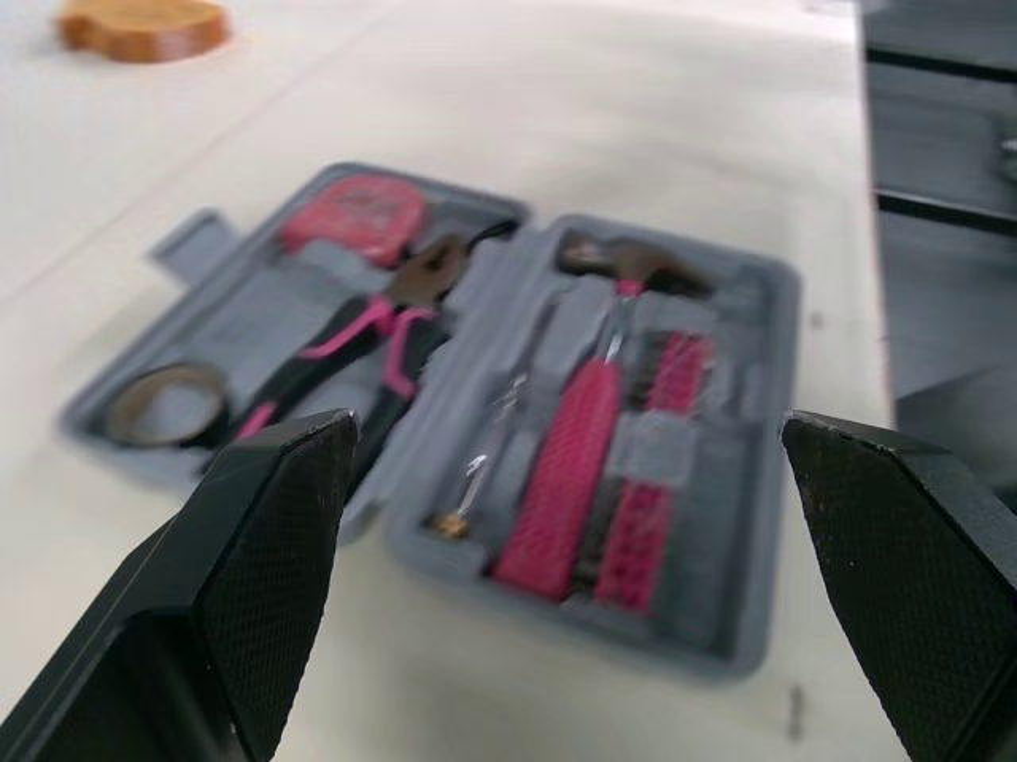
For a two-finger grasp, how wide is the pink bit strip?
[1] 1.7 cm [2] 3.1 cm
1
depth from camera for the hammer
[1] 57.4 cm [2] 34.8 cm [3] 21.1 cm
3
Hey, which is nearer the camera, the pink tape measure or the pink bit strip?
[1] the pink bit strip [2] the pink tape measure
1
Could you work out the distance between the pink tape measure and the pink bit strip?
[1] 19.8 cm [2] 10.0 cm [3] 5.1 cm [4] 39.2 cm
1
